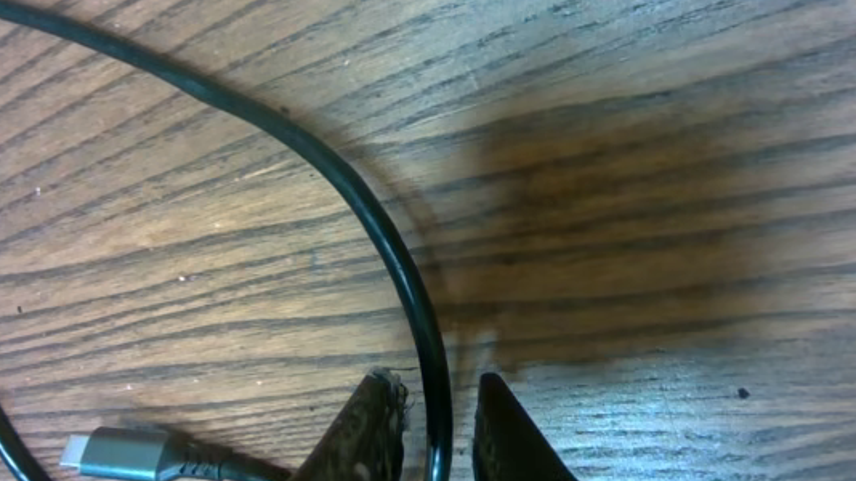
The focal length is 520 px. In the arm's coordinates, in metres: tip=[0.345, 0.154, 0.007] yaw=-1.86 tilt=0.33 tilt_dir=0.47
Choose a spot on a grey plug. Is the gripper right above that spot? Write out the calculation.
Grey plug: pixel (114, 451)
Spot straight below the gripper: (455, 375)
Offset right in the picture ~ -0.091 m
Offset up in the picture ~ -0.035 m
Picture right, in the arm's axes = (cos(yaw), sin(yaw)) = (cos(-1.86), sin(-1.86)) = (-0.285, -0.958)
Picture up, in the arm's axes = (-sin(yaw), cos(yaw)) = (0.958, -0.285)
Move = offset right * picture right + offset up * picture up = -0.091 * (-0.285, -0.958) + (-0.035) * (0.958, -0.285) = (-0.008, 0.097) m
New position = tip + move = (0.345, 0.154) + (-0.008, 0.097) = (0.337, 0.251) m
Length of the move = sqrt((-0.008)**2 + 0.097**2) = 0.097 m
Lined up (within 0.02 m)? 0.097 >= 0.02, so no
